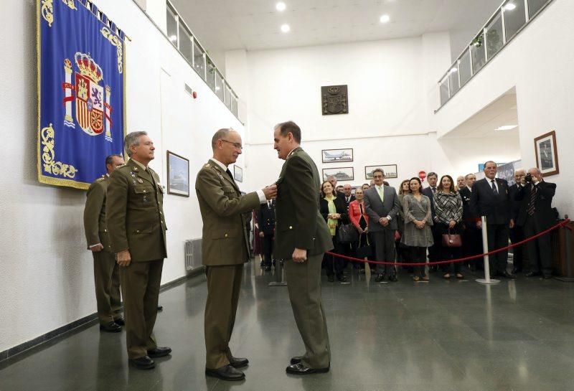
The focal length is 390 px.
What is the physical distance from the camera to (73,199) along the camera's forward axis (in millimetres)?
3760

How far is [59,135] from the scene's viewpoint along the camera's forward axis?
3461mm

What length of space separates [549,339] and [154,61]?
599cm

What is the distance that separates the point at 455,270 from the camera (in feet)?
20.0

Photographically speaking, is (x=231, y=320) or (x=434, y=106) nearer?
(x=231, y=320)

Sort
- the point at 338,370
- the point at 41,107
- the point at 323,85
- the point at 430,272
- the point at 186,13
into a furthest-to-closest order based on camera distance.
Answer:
the point at 323,85 > the point at 186,13 > the point at 430,272 > the point at 41,107 > the point at 338,370

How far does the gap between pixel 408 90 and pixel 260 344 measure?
11439 millimetres

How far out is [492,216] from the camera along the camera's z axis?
233 inches

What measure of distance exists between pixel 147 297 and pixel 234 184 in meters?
1.09

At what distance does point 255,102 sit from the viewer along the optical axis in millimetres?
13195

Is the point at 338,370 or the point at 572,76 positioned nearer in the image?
the point at 338,370

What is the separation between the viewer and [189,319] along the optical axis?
3.94 meters

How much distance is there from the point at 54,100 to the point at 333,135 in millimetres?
10167

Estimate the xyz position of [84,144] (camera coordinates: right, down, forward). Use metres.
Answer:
(-2.00, -0.50, 3.82)

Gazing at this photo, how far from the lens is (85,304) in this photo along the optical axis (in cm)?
391

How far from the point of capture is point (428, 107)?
12.4 meters

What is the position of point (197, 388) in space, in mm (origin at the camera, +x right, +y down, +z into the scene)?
(-526, 1137, 2279)

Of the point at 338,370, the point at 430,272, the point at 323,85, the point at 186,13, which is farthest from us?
the point at 323,85

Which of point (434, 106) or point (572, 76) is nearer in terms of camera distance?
point (572, 76)

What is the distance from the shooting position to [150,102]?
577 centimetres

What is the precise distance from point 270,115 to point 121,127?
8805 millimetres

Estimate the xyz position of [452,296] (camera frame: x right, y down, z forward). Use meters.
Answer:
(1.97, 1.21, 4.61)

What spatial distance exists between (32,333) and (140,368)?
1.23 meters
